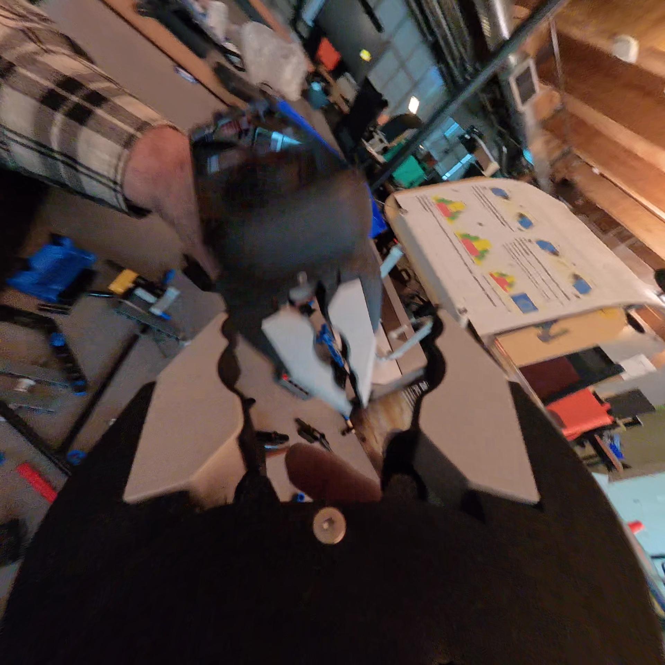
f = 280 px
Q: Depth of point (x=49, y=397) from the viewer?
A: In this image, the depth of point (x=49, y=397) is roughly 6.8 inches.
Q: depth from camera for point (x=265, y=501)
A: The z-distance from the camera to point (x=265, y=501) is 2.2 inches.
Q: Which one's further back, point (x=603, y=324) or point (x=658, y=105)?
A: Comparing point (x=658, y=105) and point (x=603, y=324), the more distant object is point (x=658, y=105).
